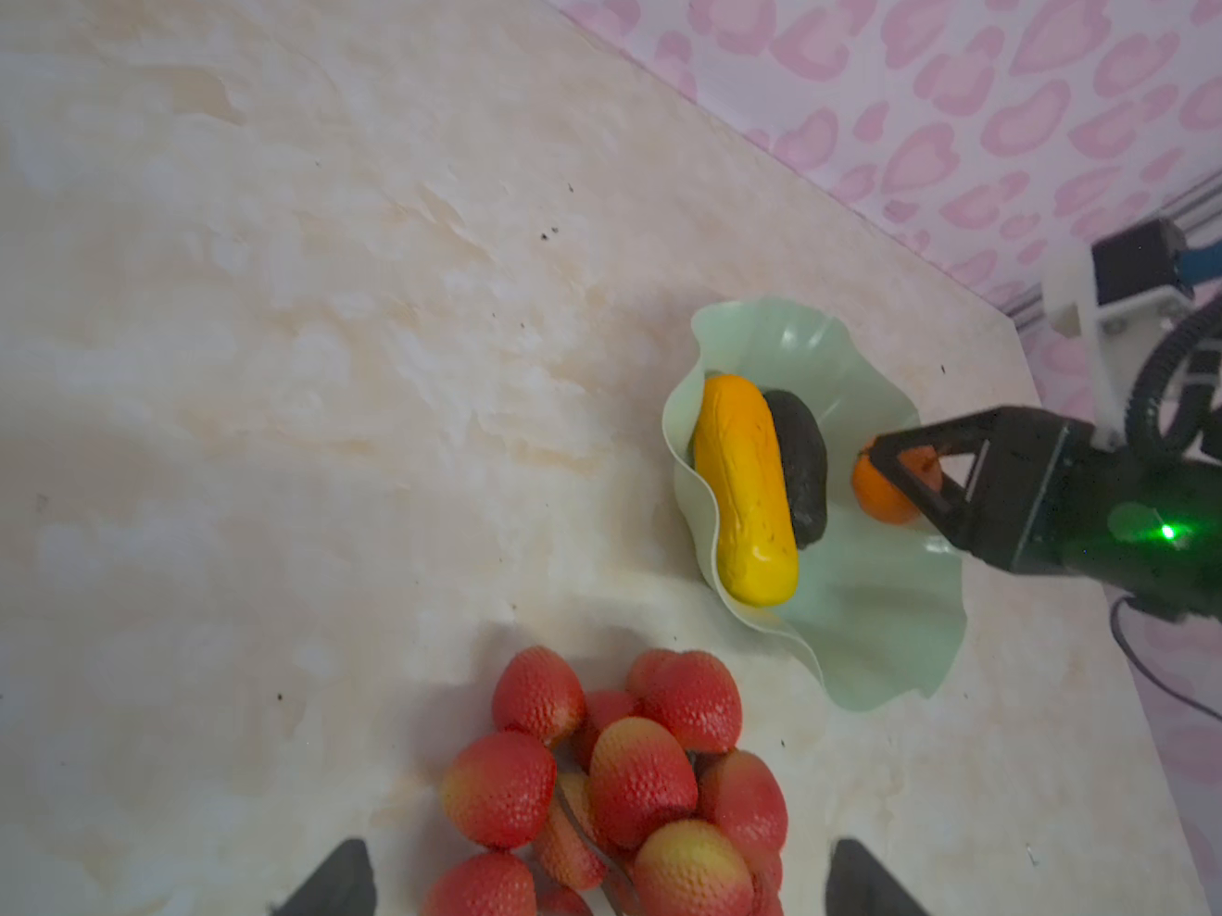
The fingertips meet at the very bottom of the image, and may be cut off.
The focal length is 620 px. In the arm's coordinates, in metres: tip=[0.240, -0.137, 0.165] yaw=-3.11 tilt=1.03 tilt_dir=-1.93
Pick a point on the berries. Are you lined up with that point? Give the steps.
Berries: at (633, 810)
Where the gripper would land, going straight down: (341, 859)
Gap right in the picture ~ 0.080 m
Gap up in the picture ~ 0.013 m
Picture right, in the arm's axes = (cos(yaw), sin(yaw)) = (cos(-3.11), sin(-3.11)) = (-1.000, -0.032)
Picture up, in the arm's axes = (-sin(yaw), cos(yaw)) = (0.032, -1.000)
Move = gap right * picture right + gap up * picture up = 0.080 * (-1.000, -0.032) + 0.013 * (0.032, -1.000) = (-0.080, -0.016) m
New position = tip + move = (0.240, -0.137) + (-0.080, -0.016) = (0.160, -0.153) m
Length of the move = sqrt((-0.080)**2 + (-0.016)**2) = 0.082 m
Lined up (within 0.02 m)? 0.082 >= 0.02, so no
